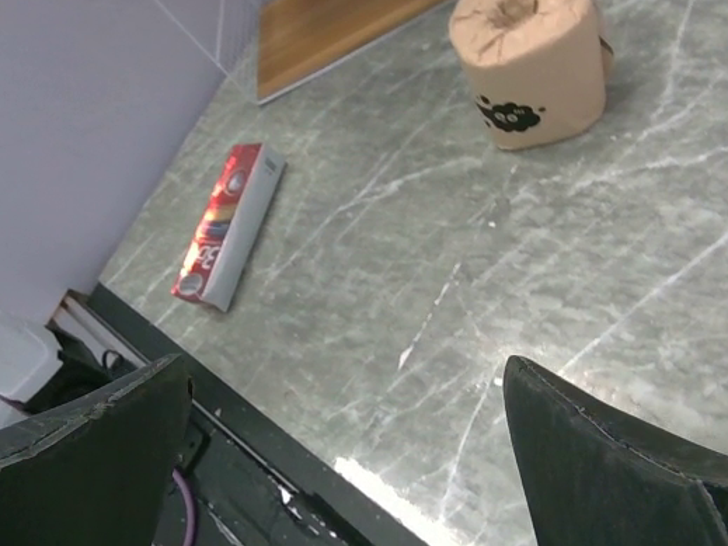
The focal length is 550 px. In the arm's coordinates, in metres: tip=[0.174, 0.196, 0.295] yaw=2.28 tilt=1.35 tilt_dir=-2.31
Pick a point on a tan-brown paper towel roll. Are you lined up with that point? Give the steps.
Tan-brown paper towel roll: at (526, 27)
Going straight down, the gripper lands at: (575, 485)
Gap right in the picture ≈ 0.038 m, after correcting for the viewing angle (in raw pixels, the point is left of the landing spot)
Gap up in the picture ≈ 0.309 m
Picture right, in the arm's axes = (cos(yaw), sin(yaw)) = (cos(2.28), sin(2.28)) = (-0.651, 0.759)
Picture up, in the arm's axes = (-sin(yaw), cos(yaw)) = (-0.759, -0.651)
Move = gap right * picture right + gap up * picture up = 0.038 * (-0.651, 0.759) + 0.309 * (-0.759, -0.651) = (-0.259, -0.172) m
New position = tip + move = (0.174, 0.196) + (-0.259, -0.172) = (-0.085, 0.024) m
Length of the move = sqrt((-0.259)^2 + (-0.172)^2) = 0.311 m
Lined up (within 0.02 m)? 0.311 >= 0.02, so no
